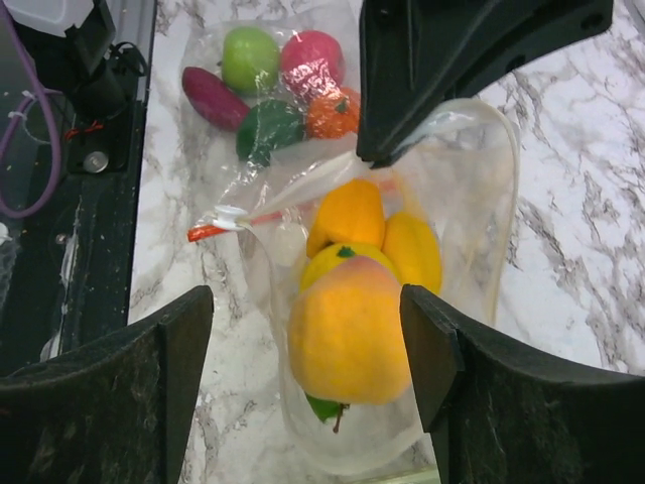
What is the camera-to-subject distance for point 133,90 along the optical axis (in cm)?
51.7

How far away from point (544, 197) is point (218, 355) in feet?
1.332

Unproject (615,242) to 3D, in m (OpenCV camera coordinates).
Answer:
(0.327, -0.002, 0.440)

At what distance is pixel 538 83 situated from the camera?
530mm

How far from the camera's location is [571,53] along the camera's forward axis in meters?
0.552

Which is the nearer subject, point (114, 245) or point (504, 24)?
point (504, 24)

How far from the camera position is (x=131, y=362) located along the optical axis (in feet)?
0.277

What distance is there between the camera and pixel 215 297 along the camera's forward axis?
414 millimetres

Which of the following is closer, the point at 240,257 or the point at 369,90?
the point at 369,90

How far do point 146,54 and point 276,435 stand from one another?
1.707 feet

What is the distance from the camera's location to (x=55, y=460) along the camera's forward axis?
6.2 cm

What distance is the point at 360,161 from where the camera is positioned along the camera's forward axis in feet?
0.606

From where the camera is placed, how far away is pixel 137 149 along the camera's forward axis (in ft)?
1.602

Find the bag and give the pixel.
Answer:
(474,202)

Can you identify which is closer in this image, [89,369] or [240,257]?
[89,369]

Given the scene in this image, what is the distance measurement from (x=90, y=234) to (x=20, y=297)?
93mm

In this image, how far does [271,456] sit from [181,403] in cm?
28.5

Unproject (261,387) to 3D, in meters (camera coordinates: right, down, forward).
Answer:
(-0.061, 0.138, 0.381)
